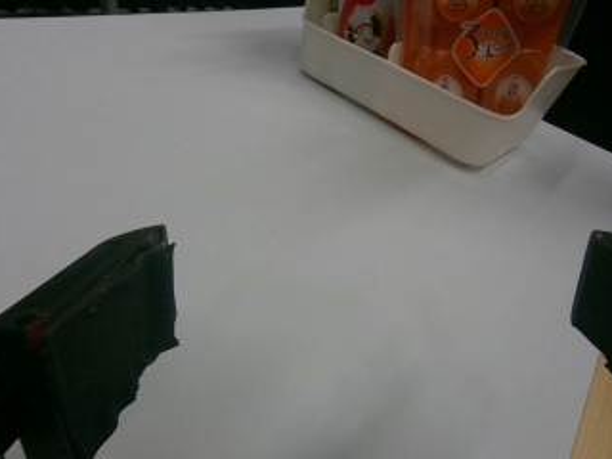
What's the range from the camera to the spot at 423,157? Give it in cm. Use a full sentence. From the viewpoint of this photo, the spot at 423,157 is 34.1 centimeters away.
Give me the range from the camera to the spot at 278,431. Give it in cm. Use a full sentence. Along the camera's viewing axis, the spot at 278,431 is 15.6 centimeters out.
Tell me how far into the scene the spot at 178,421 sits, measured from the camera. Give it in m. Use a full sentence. Looking through the camera, the spot at 178,421 is about 0.152 meters away.
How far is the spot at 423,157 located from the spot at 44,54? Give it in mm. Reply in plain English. Straight-line distance, the spot at 423,157 to the spot at 44,54: 310 millimeters.
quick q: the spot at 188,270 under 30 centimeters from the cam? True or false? true
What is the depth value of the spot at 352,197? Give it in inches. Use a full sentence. In this image, the depth of the spot at 352,197 is roughly 10.9 inches.
